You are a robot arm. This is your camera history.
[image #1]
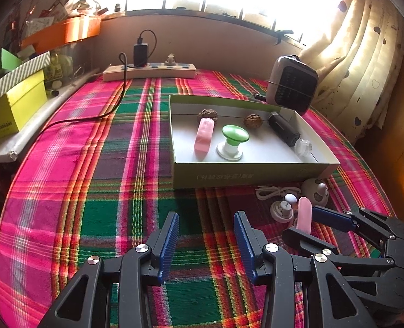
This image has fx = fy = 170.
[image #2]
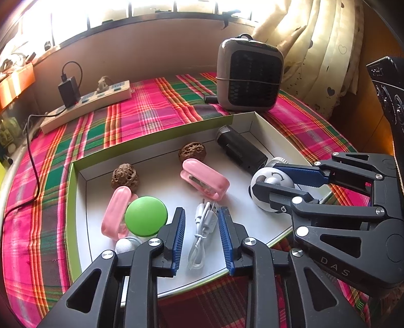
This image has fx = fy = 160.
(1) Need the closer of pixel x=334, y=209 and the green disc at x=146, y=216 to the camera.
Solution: Pixel x=334, y=209
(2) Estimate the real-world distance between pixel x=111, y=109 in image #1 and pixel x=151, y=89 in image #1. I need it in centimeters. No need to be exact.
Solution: 11 centimetres
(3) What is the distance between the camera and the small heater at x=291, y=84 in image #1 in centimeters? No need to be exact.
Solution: 30 centimetres
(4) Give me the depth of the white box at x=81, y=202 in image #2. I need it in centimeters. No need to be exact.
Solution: 12 centimetres
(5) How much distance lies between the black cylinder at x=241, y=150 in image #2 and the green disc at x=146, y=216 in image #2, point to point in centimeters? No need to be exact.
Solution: 12 centimetres
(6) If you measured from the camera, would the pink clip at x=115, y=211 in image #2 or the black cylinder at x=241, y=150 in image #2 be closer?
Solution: The pink clip
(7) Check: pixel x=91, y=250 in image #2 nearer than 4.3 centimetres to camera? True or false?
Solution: False
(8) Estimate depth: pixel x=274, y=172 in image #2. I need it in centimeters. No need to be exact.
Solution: 13 centimetres
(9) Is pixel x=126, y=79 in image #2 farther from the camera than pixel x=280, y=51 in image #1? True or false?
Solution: False
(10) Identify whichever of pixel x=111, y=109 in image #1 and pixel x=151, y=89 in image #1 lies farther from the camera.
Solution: Pixel x=151, y=89 in image #1
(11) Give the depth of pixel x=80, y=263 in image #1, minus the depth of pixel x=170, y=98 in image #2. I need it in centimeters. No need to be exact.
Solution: -21 centimetres
